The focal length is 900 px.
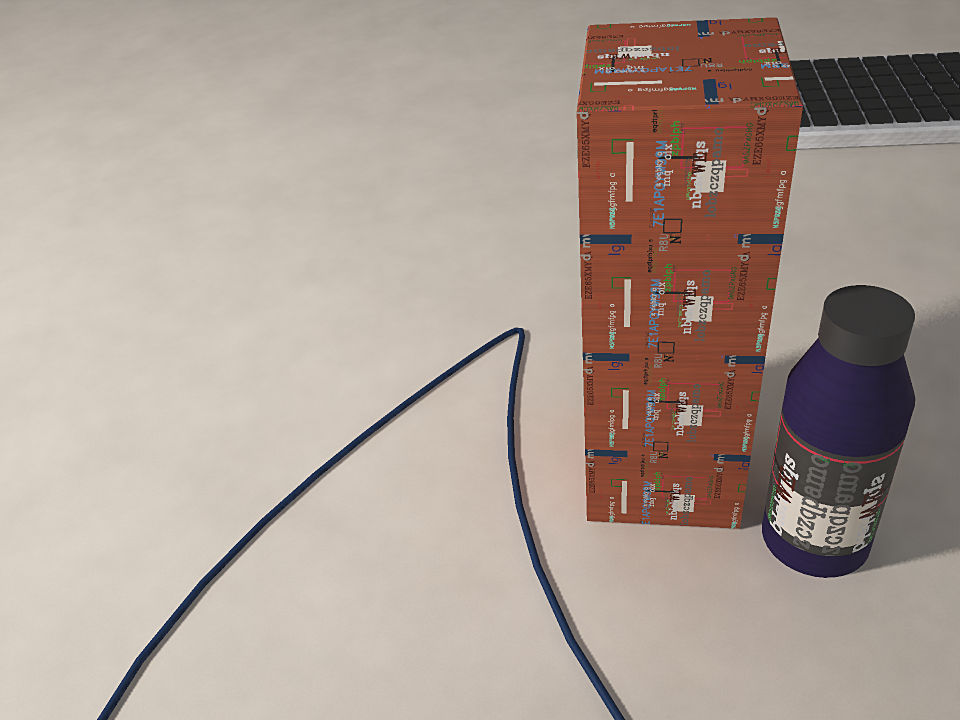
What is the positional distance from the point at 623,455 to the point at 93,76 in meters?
0.753

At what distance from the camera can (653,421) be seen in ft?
1.200

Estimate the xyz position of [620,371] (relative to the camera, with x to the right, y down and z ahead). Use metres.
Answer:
(0.055, 0.004, 0.351)

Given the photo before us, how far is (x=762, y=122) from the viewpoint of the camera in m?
0.276

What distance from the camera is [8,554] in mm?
431

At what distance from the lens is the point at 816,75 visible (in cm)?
70.5

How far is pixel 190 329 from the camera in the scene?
1.824 ft

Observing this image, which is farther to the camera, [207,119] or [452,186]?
[207,119]

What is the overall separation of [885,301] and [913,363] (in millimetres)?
178

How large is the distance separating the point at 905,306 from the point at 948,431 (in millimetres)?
153

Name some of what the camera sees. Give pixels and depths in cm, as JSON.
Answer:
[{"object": "bottle", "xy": [841, 434], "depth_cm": 32.6}]

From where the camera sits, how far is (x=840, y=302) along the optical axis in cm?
32.0

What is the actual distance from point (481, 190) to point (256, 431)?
265 mm

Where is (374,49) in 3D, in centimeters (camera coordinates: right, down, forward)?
(-10.3, -30.4, 87.8)

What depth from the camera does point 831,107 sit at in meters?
0.662

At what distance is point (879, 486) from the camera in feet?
1.133

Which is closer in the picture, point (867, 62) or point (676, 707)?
point (676, 707)

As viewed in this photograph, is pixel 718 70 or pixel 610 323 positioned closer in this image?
pixel 718 70
